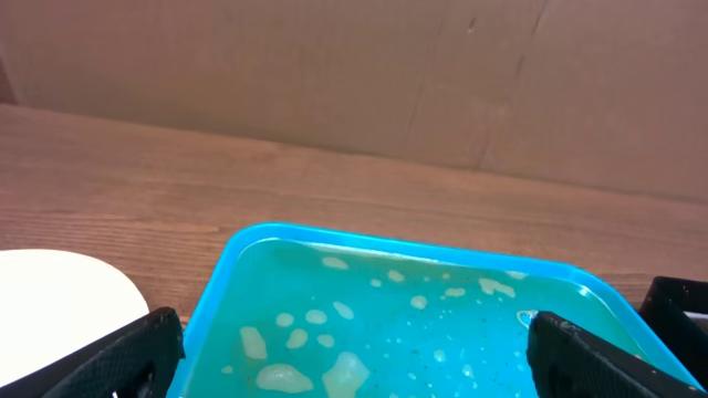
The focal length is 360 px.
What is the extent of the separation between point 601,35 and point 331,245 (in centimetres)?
51.9

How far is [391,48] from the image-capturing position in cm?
52.9

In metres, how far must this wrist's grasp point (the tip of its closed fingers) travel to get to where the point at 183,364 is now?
0.20

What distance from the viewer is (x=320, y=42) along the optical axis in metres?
0.52

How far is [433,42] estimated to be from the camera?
527 mm

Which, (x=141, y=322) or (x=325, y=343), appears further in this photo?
(x=325, y=343)

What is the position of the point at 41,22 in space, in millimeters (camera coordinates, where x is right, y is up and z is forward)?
(-440, 249, 500)

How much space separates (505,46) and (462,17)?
0.08 metres

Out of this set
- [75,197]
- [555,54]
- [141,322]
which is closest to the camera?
[141,322]

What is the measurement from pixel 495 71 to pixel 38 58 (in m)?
0.69

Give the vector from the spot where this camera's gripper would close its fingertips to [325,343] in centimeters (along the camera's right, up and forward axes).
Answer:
(-2.2, -7.8, 18.4)

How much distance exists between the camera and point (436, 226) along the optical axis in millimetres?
465

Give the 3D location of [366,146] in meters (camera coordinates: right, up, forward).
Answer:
(0.020, 0.091, 0.615)

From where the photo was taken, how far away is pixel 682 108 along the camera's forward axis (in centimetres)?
61.2

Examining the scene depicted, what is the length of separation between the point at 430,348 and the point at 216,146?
426mm

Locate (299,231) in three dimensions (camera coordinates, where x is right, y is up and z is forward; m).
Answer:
(-0.059, -0.033, 0.378)

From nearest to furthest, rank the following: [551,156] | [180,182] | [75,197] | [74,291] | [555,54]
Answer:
[74,291] → [75,197] → [180,182] → [555,54] → [551,156]

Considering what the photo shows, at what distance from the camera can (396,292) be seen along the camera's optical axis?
0.34 m

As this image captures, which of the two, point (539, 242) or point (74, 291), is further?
point (539, 242)

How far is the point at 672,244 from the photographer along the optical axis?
0.54 meters

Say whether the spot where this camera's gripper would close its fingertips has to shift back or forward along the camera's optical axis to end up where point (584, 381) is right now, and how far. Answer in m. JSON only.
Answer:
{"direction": "back", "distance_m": 0.021}

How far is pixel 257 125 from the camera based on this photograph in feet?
1.93

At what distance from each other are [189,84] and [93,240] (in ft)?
1.00

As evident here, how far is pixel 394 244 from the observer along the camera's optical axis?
38.9 cm

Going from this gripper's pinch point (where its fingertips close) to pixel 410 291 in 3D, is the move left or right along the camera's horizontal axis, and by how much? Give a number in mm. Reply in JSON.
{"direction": "right", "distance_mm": 54}

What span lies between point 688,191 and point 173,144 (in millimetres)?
955
